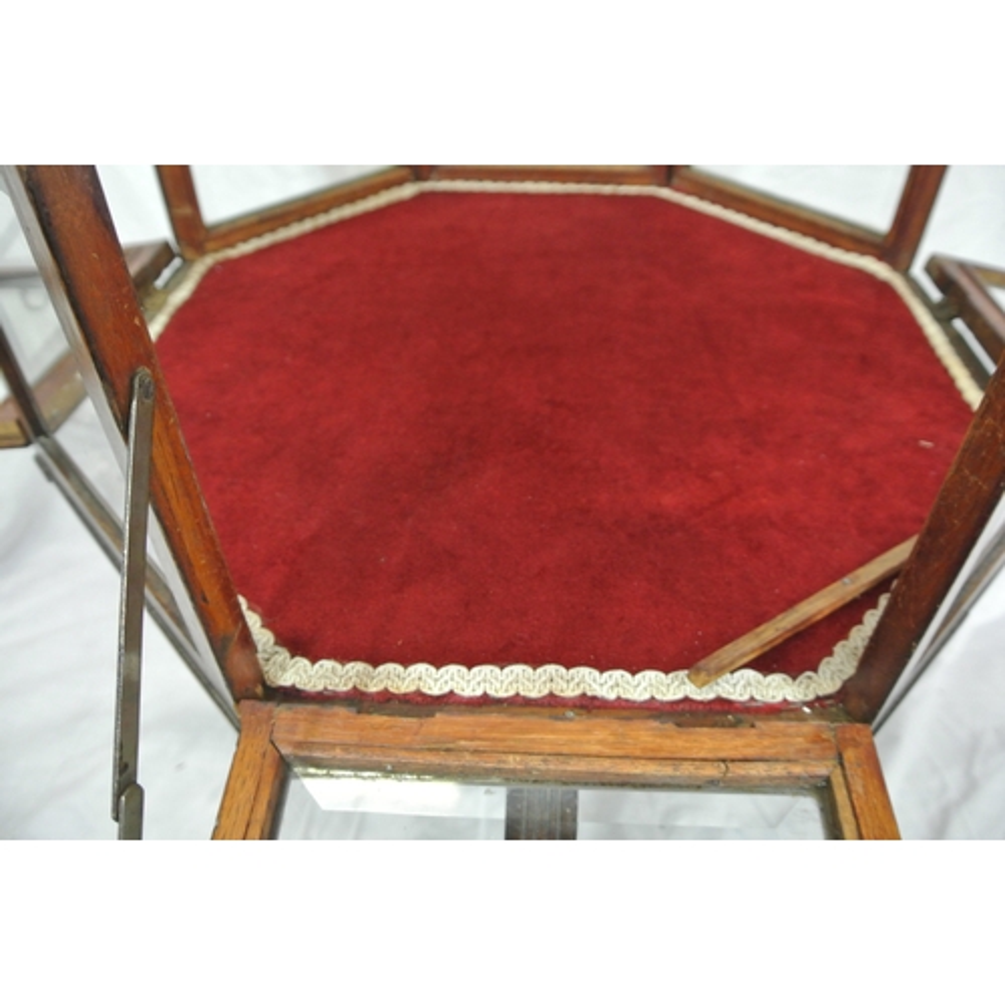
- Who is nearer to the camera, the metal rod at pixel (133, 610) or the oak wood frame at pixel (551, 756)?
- The metal rod.
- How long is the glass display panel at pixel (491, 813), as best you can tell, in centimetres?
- 22.6 cm.
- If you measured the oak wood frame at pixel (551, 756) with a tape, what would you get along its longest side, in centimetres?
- 25.8 cm.
